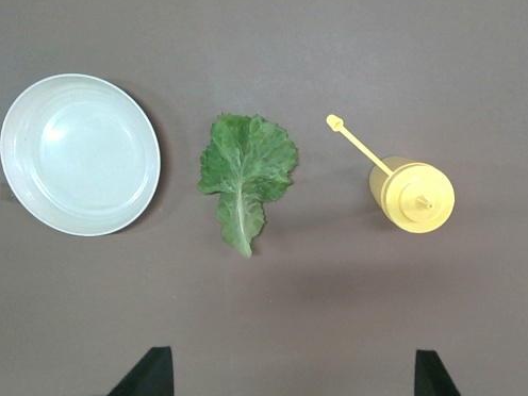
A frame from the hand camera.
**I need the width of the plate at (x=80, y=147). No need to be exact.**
201 millimeters.

